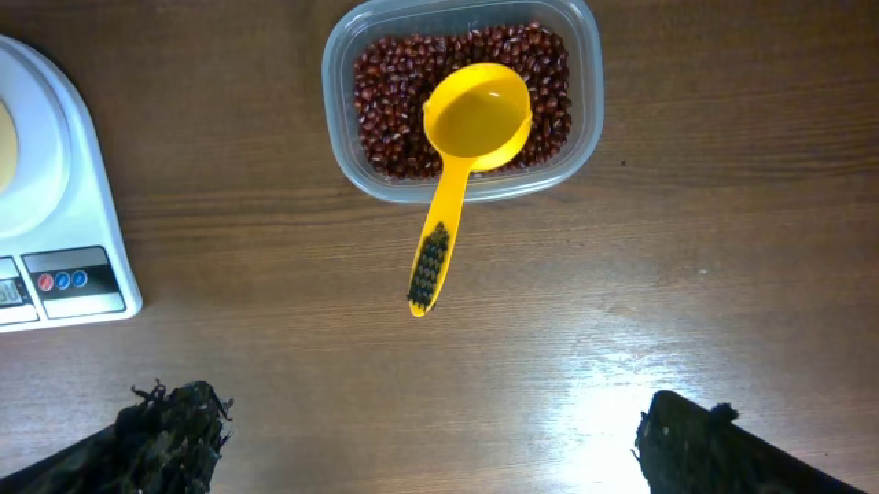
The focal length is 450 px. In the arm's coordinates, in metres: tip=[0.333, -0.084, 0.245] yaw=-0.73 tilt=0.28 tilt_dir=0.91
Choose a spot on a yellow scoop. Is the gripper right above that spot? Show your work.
Yellow scoop: at (477, 107)
Where the gripper would land: (443, 267)
Error right in the picture ≈ 0.020 m
Error up in the picture ≈ 0.093 m
Picture right, in the arm's axes = (cos(yaw), sin(yaw)) = (cos(-0.73), sin(-0.73)) = (0.745, -0.667)
Picture up, in the arm's axes = (-sin(yaw), cos(yaw)) = (0.667, 0.745)
Move = error right × picture right + error up × picture up = 0.020 × (0.745, -0.667) + 0.093 × (0.667, 0.745) = (0.077, 0.056) m
New position = tip + move = (0.333, -0.084) + (0.077, 0.056) = (0.410, -0.028) m
Length of the move = √(0.077² + 0.056²) = 0.095 m
Lined up (within 0.02 m)? 0.095 ≥ 0.02, so no
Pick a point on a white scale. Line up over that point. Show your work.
White scale: at (69, 286)
Where the gripper would land: (443, 267)
Error right in the picture ≈ -0.295 m
Error up in the picture ≈ -0.035 m
Picture right, in the arm's axes = (cos(yaw), sin(yaw)) = (cos(-0.73), sin(-0.73)) = (0.745, -0.667)
Picture up, in the arm's axes = (-sin(yaw), cos(yaw)) = (0.667, 0.745)
Move = error right × picture right + error up × picture up = -0.295 × (0.745, -0.667) + (-0.035) × (0.667, 0.745) = (-0.243, 0.171) m
New position = tip + move = (0.333, -0.084) + (-0.243, 0.171) = (0.090, 0.087) m
Length of the move = √((-0.243)² + 0.171²) = 0.297 m
Lined up to begin with (within 0.02 m)? 0.297 ≥ 0.02, so no
